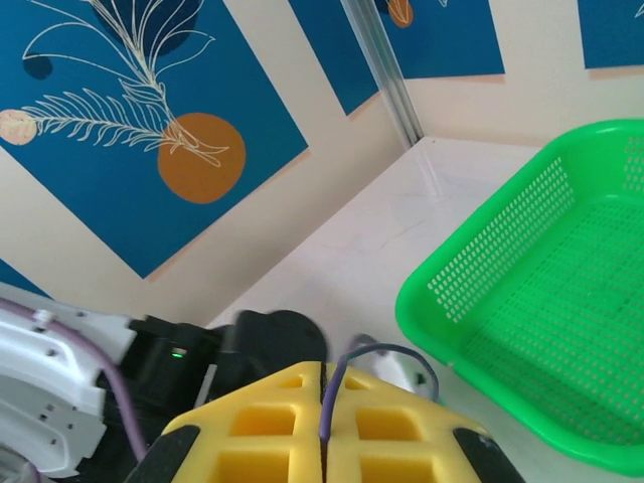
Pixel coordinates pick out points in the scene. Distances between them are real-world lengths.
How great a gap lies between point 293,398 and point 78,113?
2.253 ft

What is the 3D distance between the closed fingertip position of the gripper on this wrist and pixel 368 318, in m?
0.48

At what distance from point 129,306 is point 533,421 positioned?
2.213 feet

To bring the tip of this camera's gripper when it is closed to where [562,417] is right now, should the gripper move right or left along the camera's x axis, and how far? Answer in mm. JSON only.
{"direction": "right", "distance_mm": 221}

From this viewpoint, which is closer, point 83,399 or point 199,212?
point 83,399

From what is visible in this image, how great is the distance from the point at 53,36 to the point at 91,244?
317mm

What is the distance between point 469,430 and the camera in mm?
64

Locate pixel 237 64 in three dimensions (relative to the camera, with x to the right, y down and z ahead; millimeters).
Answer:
(-146, -314, 699)

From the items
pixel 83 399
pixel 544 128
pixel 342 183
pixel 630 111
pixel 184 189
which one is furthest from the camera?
pixel 342 183

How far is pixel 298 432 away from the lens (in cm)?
6.4

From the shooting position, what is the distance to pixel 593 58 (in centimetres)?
51.2

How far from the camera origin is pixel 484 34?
2.013 feet

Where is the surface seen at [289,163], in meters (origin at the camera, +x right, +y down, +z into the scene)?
(-0.062, -0.158, 0.803)

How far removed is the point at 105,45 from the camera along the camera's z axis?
23.54 inches

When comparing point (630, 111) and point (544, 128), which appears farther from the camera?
point (544, 128)

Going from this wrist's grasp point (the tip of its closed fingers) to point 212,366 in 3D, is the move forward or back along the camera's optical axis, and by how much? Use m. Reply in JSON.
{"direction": "forward", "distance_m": 0.218}

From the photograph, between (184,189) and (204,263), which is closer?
(184,189)

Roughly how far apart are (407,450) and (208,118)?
721 millimetres

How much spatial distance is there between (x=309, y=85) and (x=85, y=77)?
15.19 inches

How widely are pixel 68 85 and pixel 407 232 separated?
57.5cm

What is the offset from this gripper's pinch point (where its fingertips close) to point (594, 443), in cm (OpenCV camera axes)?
(18.0, 10.0, 16.6)

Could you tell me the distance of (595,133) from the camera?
47.8 cm

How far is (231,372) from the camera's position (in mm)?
257

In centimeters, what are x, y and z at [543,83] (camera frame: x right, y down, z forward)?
(33.6, -23.8, 58.9)

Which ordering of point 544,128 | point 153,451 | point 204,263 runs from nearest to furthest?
1. point 153,451
2. point 544,128
3. point 204,263

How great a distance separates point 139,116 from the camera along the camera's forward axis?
2.124 feet

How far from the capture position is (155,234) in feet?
2.34
